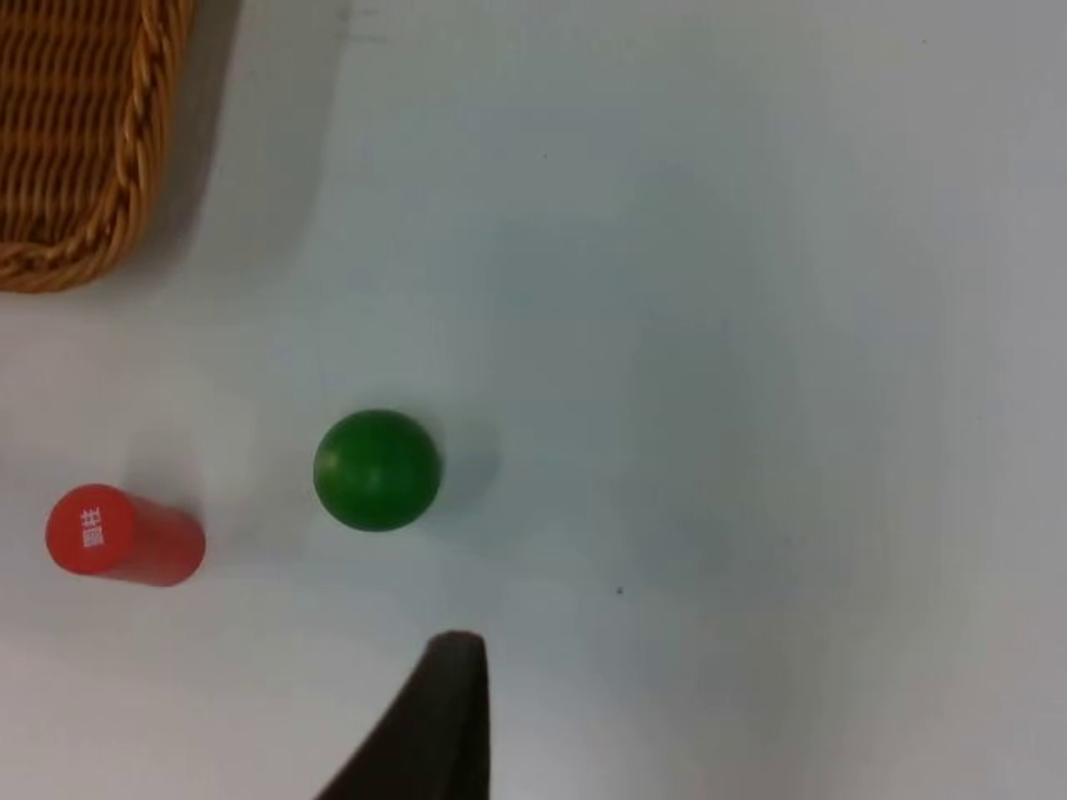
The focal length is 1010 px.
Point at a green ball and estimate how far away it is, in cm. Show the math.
Pixel: (379, 467)
Edges: (314, 470), (442, 470)
Apparent size = 442 - 314 = 128 px
Physical size: about 4.4 cm
Depth = focal length * physical size / apparent size = 1010 * 4.4 / 128 = 34.7 cm
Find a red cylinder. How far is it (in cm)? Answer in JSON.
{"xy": [122, 535], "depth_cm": 31.9}
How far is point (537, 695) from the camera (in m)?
0.358
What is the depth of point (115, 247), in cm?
34.9
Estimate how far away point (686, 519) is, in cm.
37.0
